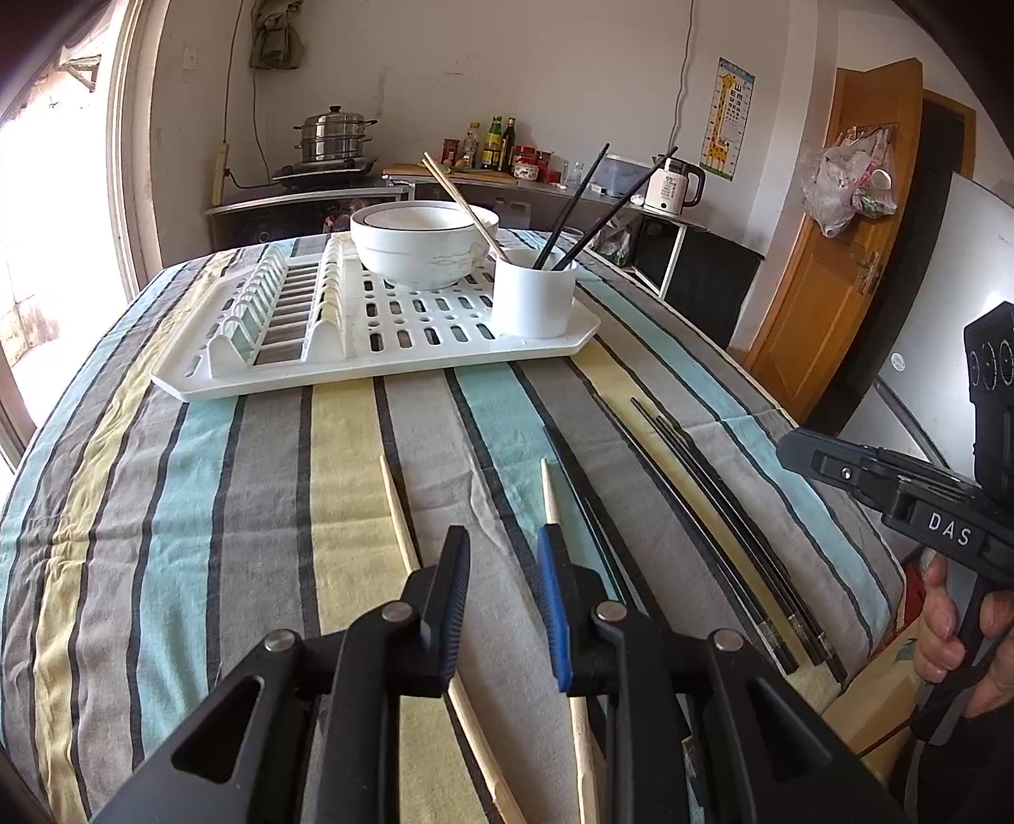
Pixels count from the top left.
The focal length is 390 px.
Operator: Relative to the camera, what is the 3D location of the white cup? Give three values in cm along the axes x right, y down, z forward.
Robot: (2.3, -10.7, 29.2)
